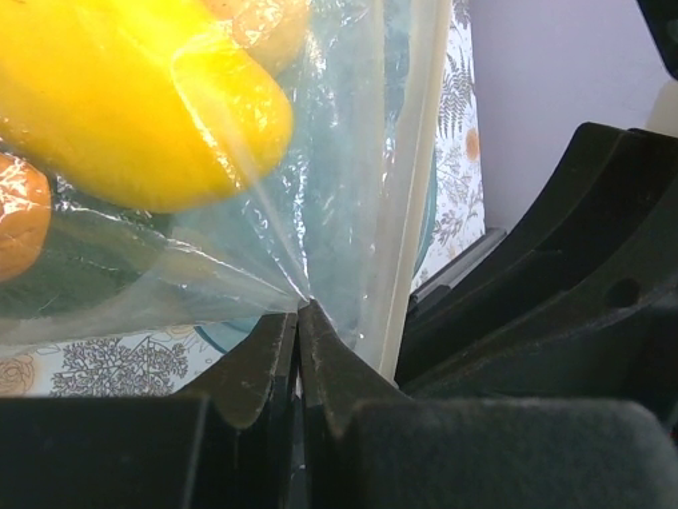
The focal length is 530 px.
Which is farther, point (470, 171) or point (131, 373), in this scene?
point (470, 171)

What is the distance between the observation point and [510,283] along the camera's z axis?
17.1 centimetres

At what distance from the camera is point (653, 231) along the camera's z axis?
141 millimetres

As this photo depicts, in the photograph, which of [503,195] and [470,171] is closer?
[470,171]

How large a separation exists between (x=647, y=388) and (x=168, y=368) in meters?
0.254

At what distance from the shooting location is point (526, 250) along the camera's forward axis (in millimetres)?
171

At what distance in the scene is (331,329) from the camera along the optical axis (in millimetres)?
116

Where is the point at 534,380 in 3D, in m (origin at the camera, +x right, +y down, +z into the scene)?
(0.055, 0.035, 0.152)

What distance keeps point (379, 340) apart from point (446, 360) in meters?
0.020

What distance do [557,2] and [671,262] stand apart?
1.972ft

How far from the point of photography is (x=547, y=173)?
70.1 cm

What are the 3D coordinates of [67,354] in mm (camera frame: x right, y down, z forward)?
(-142, 52, 263)

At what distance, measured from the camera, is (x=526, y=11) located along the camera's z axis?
64.6cm

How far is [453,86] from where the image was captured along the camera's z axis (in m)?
0.615

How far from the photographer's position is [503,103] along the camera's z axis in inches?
27.54

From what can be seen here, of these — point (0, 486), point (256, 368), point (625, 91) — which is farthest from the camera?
point (625, 91)

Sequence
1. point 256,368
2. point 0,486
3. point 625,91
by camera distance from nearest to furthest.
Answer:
1. point 0,486
2. point 256,368
3. point 625,91

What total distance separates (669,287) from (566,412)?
12.0 centimetres

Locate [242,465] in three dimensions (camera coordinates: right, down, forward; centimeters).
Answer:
(-0.9, 2.0, 4.9)

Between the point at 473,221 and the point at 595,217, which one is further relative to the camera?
the point at 473,221

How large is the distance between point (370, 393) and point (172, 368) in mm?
266

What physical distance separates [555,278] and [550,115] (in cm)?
56.8

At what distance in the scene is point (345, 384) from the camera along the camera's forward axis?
85 millimetres
